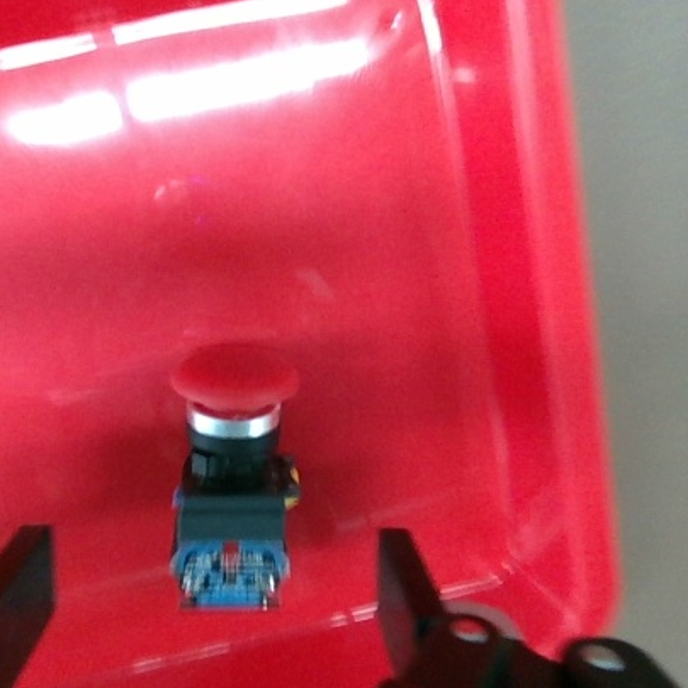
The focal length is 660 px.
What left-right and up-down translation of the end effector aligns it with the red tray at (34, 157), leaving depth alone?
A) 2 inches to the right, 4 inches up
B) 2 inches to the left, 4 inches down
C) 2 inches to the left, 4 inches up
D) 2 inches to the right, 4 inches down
C
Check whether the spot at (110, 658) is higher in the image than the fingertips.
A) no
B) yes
A
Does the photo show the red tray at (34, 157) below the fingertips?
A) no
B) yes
A
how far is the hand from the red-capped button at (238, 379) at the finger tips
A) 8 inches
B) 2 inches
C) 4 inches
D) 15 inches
B
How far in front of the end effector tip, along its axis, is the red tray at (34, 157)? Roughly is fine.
2 inches
